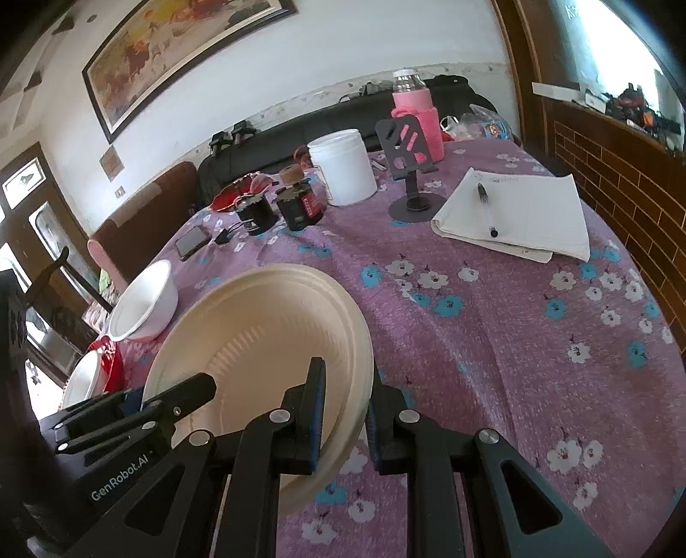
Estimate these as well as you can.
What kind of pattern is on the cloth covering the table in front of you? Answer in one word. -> Floral
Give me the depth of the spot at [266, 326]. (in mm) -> 167 mm
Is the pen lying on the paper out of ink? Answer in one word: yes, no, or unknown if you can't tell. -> Unknown
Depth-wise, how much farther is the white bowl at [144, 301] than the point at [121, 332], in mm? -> 59 mm
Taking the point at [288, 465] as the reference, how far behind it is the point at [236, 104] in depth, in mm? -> 1225 mm
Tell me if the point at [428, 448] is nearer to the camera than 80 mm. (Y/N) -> Y
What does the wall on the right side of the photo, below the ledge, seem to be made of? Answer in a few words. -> Brown bricks or tiles
